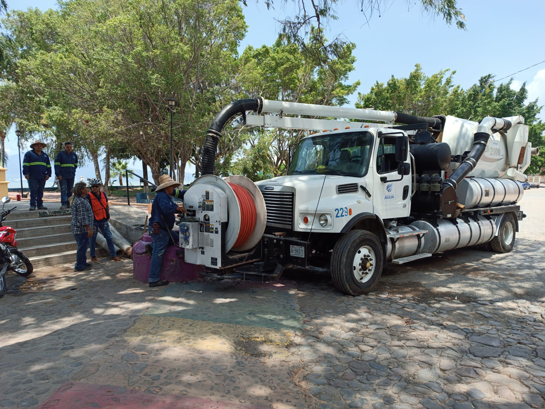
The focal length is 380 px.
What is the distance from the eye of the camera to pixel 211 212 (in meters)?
5.83

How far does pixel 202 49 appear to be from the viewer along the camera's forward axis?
1992 cm

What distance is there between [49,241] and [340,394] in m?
8.22

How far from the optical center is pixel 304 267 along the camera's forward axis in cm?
583

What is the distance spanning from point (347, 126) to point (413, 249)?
124 inches

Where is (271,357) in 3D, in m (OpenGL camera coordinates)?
(-0.01, -1.59, -3.96)

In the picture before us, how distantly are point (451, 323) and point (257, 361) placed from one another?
2763 millimetres

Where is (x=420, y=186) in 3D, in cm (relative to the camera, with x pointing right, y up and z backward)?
(314, 38, -803)

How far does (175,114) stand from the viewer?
800 inches

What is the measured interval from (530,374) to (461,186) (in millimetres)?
5848

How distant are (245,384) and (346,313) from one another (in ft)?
7.73

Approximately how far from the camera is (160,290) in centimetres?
634

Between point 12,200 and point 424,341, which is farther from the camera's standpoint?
point 12,200

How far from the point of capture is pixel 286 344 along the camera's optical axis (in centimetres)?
426

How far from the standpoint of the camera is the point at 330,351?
4148mm

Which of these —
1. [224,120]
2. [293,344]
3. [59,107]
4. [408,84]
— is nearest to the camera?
[293,344]

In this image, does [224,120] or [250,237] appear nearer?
[250,237]

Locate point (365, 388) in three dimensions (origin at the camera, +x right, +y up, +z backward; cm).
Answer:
(83, -165, -341)

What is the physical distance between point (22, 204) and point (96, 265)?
21.1ft

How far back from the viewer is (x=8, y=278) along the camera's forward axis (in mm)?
7148

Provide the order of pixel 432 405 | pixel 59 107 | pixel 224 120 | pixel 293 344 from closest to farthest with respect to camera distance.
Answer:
1. pixel 432 405
2. pixel 293 344
3. pixel 224 120
4. pixel 59 107

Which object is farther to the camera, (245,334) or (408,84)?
(408,84)

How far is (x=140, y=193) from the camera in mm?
21375
